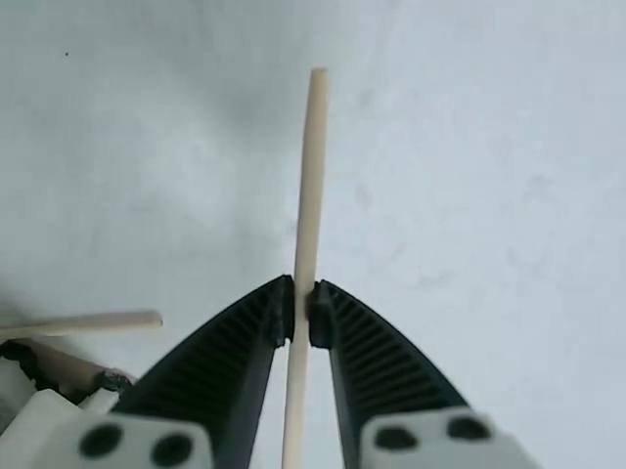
Q: the depth at the spot at 516,80 in centimeters? Format: JSON
A: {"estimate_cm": 14.4}
Q: What's the camera depth reading for the spot at 142,286 in centimeters? Format: JSON
A: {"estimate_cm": 20.4}
Q: What's the range from the camera to the spot at 591,78 in centimeters? Format: JSON
A: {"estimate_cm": 14.1}
Q: the camera and the spot at 148,215 less than 8.4 cm apart? Format: JSON
A: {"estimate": false}
Q: Could you estimate how far the spot at 363,285 is from the camera in centimeters? Format: JSON
A: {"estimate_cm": 18.9}
Q: Need depth of the spot at 179,140 from the camera. I need it in centimeters. Format: JSON
A: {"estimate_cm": 16.8}
Q: From the camera, how far is the spot at 75,390 in centimeters? Format: JSON
A: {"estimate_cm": 24.5}
Q: I need the actual distance from the spot at 75,390 to the spot at 142,286, not the on-screen one. I need it in centimeters. Format: JSON
A: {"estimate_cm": 9.2}
